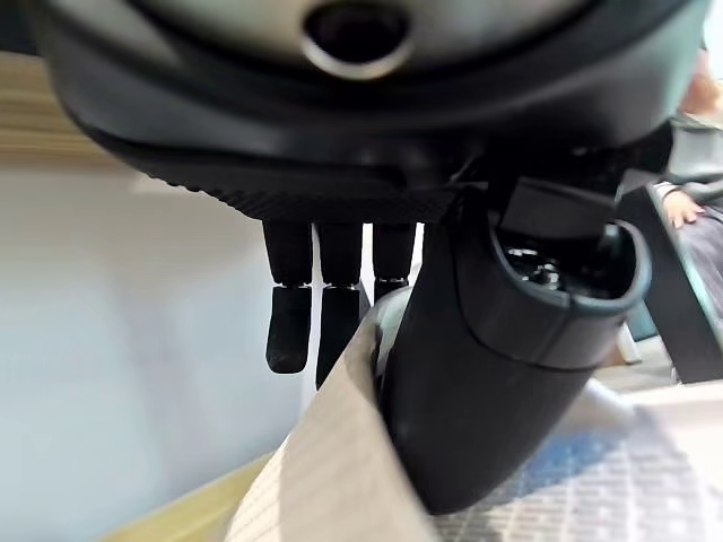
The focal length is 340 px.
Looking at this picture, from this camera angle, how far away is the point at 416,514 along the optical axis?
62 mm

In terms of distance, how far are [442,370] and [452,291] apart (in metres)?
0.016

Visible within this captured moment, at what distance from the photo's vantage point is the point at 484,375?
6.2 centimetres

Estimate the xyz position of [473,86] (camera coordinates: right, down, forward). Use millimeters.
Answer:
(13, -27, 47)

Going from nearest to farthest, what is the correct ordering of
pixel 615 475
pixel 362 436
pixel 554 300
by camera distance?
pixel 554 300
pixel 362 436
pixel 615 475

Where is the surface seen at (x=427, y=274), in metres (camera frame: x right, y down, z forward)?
(0.010, -0.002, 0.067)

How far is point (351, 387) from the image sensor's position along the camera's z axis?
0.079m

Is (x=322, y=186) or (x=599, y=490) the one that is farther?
(x=599, y=490)

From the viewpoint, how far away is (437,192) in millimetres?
70

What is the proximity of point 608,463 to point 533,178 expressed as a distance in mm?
88

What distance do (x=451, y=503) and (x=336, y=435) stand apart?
34mm

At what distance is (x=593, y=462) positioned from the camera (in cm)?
9.6

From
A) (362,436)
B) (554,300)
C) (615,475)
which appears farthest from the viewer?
(615,475)

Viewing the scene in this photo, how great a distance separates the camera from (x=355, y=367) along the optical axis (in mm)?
83

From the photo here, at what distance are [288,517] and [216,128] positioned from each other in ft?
0.254

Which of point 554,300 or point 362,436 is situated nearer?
point 554,300

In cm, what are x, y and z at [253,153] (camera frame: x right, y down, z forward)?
(-2.0, -2.1, 5.6)

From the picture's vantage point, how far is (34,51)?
15.9cm

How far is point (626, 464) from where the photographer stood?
9.5 centimetres

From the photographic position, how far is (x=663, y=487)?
3.42 inches

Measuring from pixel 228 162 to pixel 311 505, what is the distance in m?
0.069

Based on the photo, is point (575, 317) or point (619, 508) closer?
point (575, 317)

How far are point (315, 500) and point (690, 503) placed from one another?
8.9 centimetres
